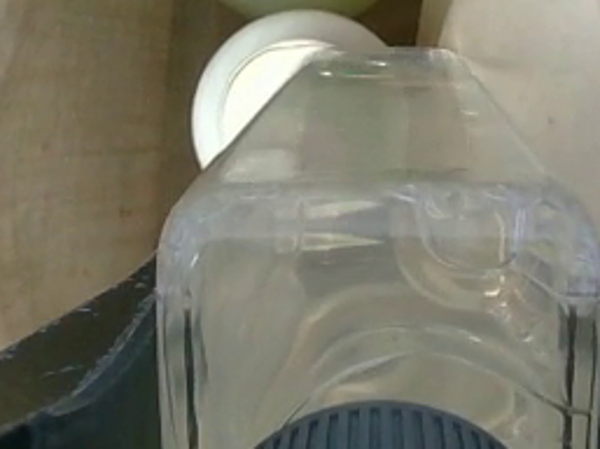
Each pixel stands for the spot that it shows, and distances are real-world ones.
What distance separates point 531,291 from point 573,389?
1.4cm

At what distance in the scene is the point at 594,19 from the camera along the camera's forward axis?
7.30 inches

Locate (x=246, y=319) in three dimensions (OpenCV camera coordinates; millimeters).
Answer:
(-6, 11, 109)

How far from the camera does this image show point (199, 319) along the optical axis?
0.358 ft

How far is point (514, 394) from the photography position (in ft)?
0.349

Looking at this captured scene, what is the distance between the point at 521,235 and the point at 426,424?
26 mm

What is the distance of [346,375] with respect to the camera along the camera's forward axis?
108 millimetres

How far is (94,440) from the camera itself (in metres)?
0.076

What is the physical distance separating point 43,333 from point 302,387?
30 mm

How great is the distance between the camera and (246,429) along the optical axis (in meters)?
0.111

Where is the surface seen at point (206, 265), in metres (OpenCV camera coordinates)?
(-0.011, 0.005, 0.109)

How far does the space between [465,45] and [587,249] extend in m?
0.154

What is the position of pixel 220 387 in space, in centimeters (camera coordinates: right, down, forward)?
(-0.9, 1.9, 11.0)

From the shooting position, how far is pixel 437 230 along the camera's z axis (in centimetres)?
10.6

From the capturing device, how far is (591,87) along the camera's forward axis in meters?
0.190

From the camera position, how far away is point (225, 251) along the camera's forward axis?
10.9 cm
